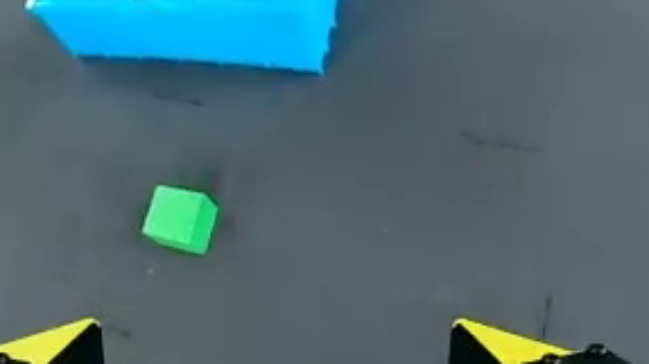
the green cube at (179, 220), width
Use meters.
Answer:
0.039 m
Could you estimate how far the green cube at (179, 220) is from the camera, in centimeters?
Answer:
25.7 cm
